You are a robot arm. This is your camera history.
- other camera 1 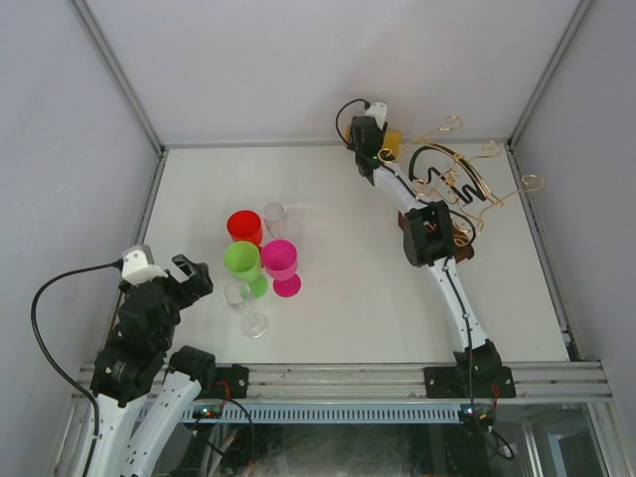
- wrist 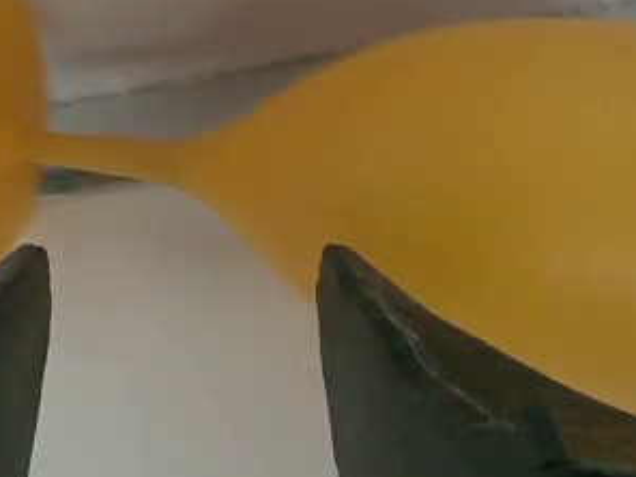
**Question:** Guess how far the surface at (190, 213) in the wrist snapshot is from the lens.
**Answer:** 232 millimeters

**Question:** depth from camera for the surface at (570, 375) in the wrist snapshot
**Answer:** 168 millimeters

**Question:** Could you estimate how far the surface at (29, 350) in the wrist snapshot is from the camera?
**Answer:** 123 millimeters

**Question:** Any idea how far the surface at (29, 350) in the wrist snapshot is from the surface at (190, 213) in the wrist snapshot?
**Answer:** 112 millimeters

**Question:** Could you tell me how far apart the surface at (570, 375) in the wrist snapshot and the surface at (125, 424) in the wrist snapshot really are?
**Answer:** 110 millimeters

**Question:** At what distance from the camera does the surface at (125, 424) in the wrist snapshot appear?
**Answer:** 216 millimeters

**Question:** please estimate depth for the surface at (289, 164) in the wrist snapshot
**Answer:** 178 millimeters

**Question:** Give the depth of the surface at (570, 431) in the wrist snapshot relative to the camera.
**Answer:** 78 millimeters

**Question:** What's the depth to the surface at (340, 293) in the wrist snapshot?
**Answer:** 129 millimeters

